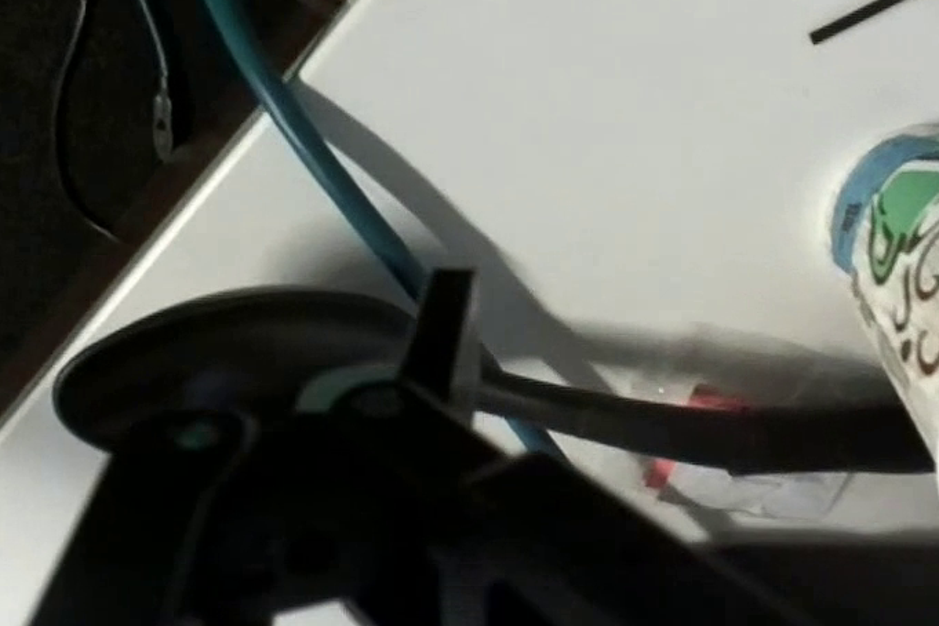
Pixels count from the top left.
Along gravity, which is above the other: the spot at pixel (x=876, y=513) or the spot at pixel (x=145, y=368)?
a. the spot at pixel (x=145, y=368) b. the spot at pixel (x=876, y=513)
a
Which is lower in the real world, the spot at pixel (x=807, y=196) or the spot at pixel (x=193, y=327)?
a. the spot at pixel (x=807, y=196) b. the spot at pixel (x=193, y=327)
a
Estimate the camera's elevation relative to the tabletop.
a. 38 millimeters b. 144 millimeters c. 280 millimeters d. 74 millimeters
c
